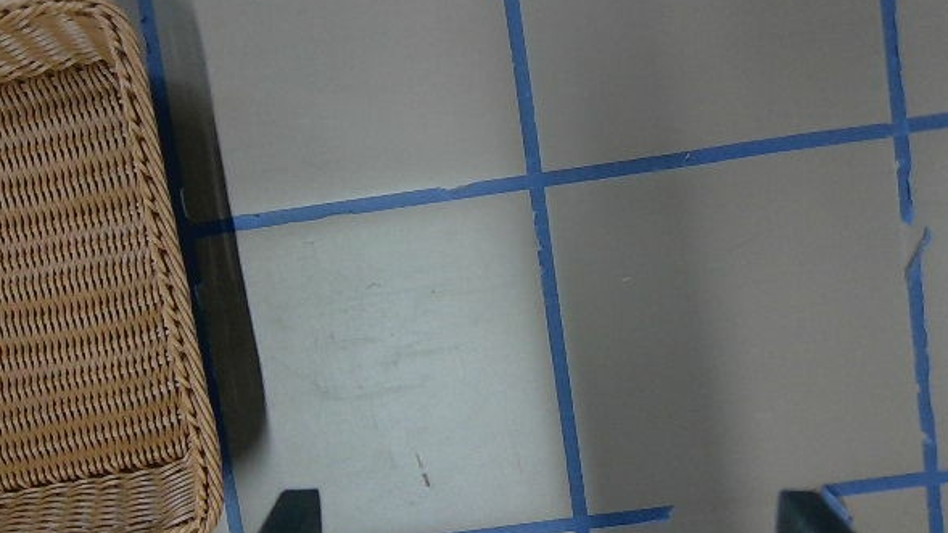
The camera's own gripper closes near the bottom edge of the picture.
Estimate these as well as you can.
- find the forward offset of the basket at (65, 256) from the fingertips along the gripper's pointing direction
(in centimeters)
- 33.8 centimeters.
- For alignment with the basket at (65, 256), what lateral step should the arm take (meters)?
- 0.293 meters to the left.
